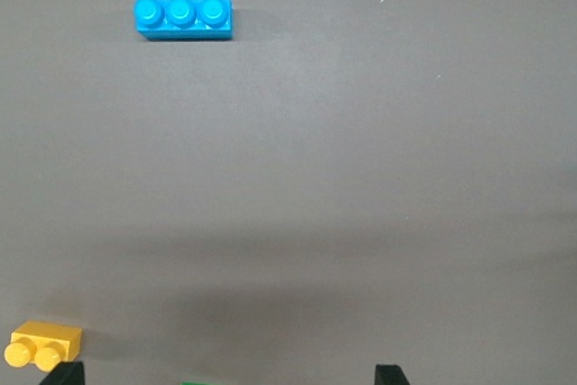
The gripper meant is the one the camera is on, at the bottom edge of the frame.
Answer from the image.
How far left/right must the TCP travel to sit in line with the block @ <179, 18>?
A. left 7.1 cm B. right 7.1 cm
A
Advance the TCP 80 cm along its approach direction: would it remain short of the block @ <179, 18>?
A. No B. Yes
A
